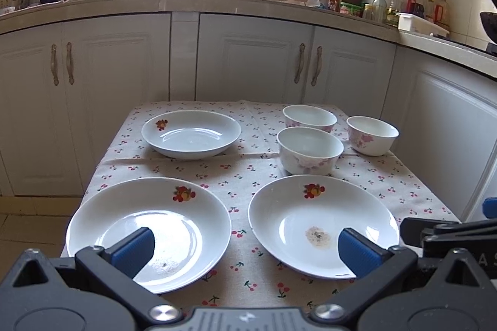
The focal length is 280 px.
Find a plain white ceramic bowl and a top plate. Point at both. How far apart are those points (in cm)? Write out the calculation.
Plain white ceramic bowl: pixel (307, 142), depth ≈ 49.3 cm
Top plate: pixel (192, 133), depth ≈ 56.1 cm
Gap across the image ≈ 21.9 cm
Depth gap = 56.1 - 49.3 = 6.8 cm
Total distance = √(gap across the image² + depth gap²) = √(21.9² + 6.8²) = 22.9 cm
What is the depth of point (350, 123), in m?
0.57
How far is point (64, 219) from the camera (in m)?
1.04
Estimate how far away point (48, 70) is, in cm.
74.8
